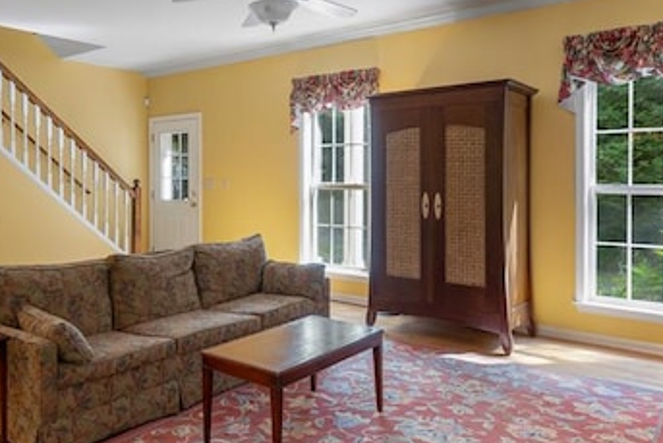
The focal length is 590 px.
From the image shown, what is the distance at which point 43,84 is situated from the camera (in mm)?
6306

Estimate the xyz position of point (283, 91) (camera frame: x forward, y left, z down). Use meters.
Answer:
(6.11, 0.52, -1.37)

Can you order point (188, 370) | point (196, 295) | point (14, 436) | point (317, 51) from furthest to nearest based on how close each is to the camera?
point (317, 51), point (196, 295), point (188, 370), point (14, 436)

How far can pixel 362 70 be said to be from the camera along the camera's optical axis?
5.58 m

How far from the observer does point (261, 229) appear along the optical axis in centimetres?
640

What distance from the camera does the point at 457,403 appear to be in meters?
3.56

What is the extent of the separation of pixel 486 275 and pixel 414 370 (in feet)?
3.09

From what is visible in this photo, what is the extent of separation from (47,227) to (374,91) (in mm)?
3430

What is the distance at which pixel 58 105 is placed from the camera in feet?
21.2

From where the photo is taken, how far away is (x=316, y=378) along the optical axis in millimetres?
3817

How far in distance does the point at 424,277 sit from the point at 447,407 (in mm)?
1435

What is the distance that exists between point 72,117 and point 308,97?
2936mm

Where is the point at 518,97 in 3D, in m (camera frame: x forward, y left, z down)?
(4.67, -1.40, -0.96)

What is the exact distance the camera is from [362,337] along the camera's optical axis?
10.5ft

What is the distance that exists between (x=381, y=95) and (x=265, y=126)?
1.78 m

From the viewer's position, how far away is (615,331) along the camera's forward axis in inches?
187

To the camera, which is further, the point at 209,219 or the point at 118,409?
the point at 209,219

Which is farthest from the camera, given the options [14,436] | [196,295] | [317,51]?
[317,51]

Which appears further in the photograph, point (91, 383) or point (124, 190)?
point (124, 190)

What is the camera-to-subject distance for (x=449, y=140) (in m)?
4.62

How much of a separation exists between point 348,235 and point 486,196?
175 cm

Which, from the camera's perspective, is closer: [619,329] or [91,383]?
[91,383]

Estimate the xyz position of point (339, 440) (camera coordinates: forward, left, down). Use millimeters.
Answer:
(3016, -18, 1054)
